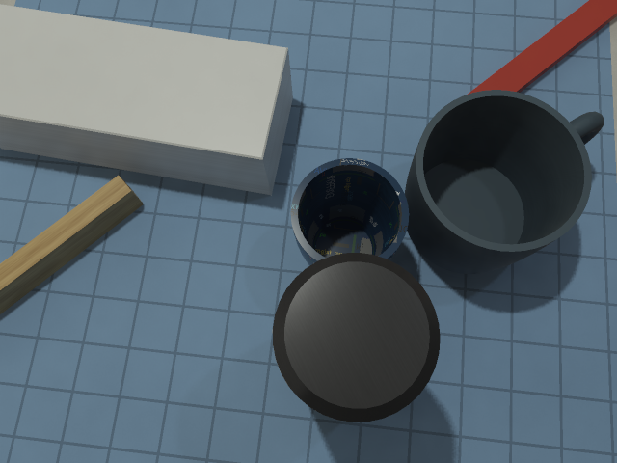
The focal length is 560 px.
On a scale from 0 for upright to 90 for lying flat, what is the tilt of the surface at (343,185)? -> 4°
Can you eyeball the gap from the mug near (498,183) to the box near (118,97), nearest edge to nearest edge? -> 7cm
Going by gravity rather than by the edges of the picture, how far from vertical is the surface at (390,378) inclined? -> 90°
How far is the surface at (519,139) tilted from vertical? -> 3°
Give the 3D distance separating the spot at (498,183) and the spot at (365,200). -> 9cm
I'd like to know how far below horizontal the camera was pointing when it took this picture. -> 74°
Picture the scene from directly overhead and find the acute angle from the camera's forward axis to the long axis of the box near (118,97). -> 75°
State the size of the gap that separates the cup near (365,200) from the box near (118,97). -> 3cm
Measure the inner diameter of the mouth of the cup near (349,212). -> 5cm
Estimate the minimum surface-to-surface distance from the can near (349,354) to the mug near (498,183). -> 4cm
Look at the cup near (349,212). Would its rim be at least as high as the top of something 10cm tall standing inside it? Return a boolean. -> false
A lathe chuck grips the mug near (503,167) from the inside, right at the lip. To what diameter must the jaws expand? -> 7cm
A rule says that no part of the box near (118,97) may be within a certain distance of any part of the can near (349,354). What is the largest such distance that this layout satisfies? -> 7cm
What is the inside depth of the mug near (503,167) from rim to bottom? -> 7cm
